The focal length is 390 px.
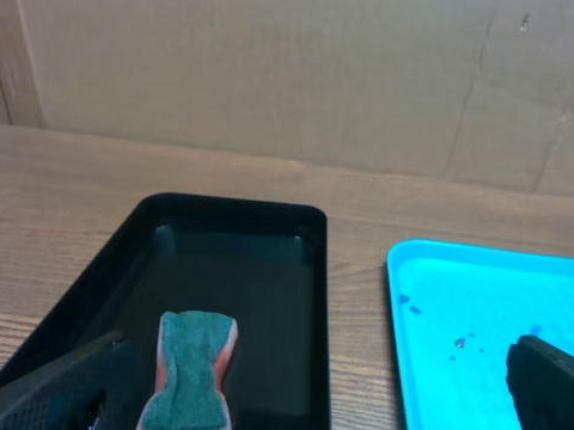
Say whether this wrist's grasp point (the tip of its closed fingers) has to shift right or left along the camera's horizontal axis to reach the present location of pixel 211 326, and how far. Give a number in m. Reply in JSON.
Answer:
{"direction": "left", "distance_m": 0.061}

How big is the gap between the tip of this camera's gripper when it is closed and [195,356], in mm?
184

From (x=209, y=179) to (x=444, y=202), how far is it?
1.080 ft

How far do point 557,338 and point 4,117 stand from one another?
850 mm

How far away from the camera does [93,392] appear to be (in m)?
0.08

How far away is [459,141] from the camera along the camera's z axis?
22.75 inches

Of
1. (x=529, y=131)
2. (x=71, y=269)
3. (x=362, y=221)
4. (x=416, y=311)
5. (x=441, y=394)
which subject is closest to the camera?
(x=441, y=394)

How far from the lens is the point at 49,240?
1.339 feet

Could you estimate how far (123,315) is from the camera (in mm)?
322

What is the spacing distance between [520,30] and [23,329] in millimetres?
641

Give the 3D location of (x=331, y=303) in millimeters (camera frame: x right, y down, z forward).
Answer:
(41, 80, 347)

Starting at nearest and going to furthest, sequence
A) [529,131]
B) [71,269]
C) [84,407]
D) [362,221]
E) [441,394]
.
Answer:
[84,407], [441,394], [71,269], [362,221], [529,131]

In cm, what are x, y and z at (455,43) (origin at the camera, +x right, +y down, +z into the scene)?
(23.3, -23.8, 51.6)

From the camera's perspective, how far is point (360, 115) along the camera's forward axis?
587 millimetres

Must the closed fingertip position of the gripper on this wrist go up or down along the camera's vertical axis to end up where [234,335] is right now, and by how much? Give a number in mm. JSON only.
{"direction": "down", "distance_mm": 52}

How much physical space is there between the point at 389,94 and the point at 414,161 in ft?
0.38

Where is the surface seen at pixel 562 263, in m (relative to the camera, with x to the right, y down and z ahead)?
(0.302, 0.053, 0.395)

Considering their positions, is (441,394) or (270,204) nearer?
(441,394)

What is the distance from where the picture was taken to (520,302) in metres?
0.35

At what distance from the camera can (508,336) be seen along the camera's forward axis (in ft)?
1.03

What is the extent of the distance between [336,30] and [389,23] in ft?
0.24

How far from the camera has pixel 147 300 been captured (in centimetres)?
33.8

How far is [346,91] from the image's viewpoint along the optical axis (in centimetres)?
57.3

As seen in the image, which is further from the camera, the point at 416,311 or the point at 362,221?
the point at 362,221

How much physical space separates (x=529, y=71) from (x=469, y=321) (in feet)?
1.30

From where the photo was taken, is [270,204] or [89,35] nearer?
[270,204]

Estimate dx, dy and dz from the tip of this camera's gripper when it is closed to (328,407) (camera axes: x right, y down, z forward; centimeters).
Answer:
(1.5, 7.6, 12.4)
